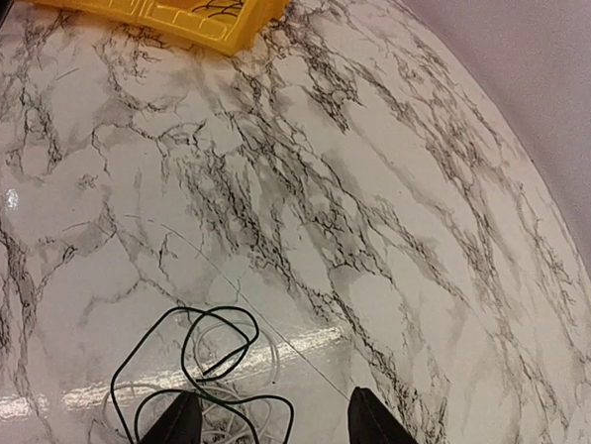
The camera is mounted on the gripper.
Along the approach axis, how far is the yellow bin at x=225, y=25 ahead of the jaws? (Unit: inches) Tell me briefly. Estimated 11.6 inches.
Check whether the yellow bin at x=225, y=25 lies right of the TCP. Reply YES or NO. NO
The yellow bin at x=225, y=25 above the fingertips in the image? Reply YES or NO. YES.
